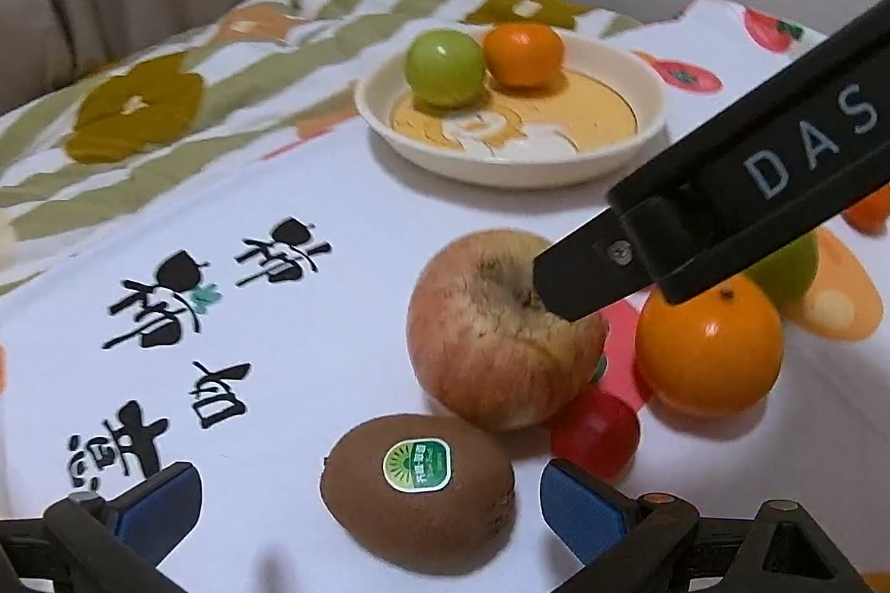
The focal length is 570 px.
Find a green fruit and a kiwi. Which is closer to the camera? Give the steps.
Green fruit: pixel (445, 68), depth ≈ 33.0 cm
Kiwi: pixel (417, 499), depth ≈ 16.5 cm
Depths: 16.5 < 33.0
Closer to the camera: kiwi
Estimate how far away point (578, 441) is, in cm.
18.3
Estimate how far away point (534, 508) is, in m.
0.192
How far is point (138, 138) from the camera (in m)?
0.798
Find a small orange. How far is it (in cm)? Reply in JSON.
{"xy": [524, 54], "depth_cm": 33.7}
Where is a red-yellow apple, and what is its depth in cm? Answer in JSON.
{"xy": [493, 336], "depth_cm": 17.1}
